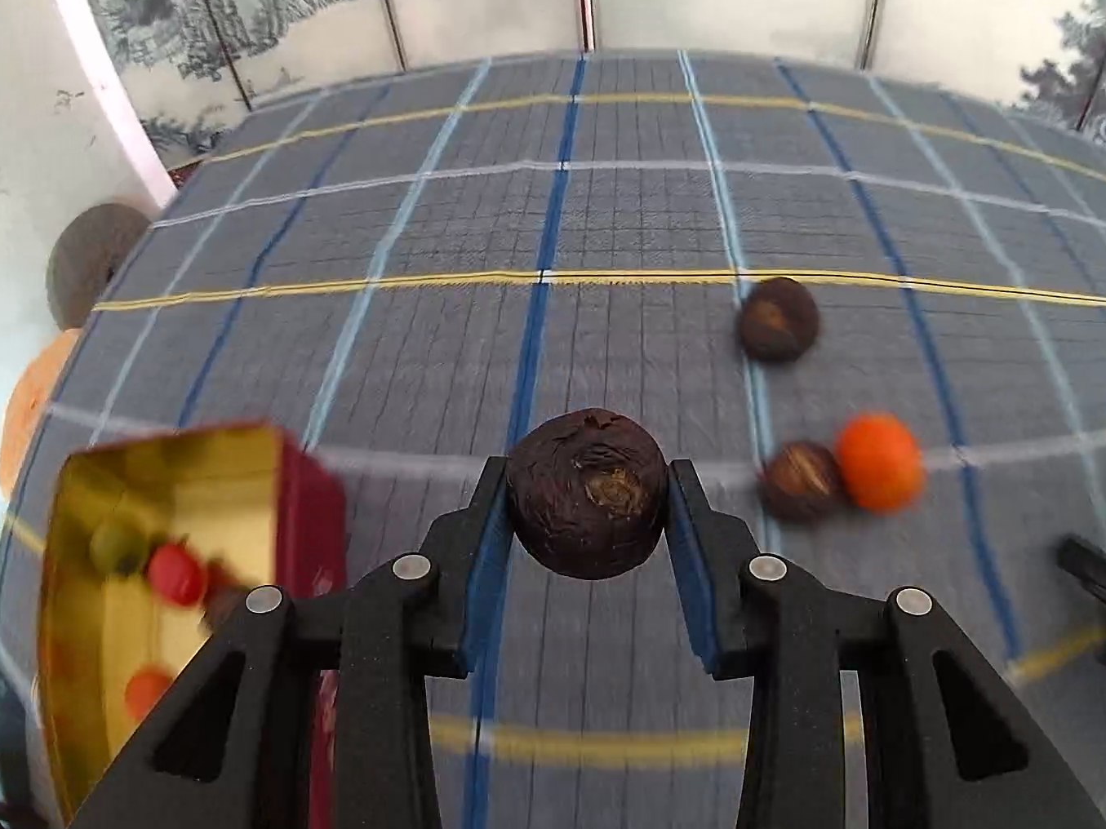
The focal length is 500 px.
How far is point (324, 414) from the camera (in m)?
0.22
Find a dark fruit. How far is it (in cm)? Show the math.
Position in the image: (586, 479)
Opposite edges: (510, 494), (666, 494)
Span in the image = 666 - 510 = 156 px
Physical span: about 3.3 cm
Distance = focal length * physical span / span in the image = 500 * 3.3 / 156 = 10.6 cm
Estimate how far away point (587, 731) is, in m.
0.14
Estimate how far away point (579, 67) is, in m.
0.44
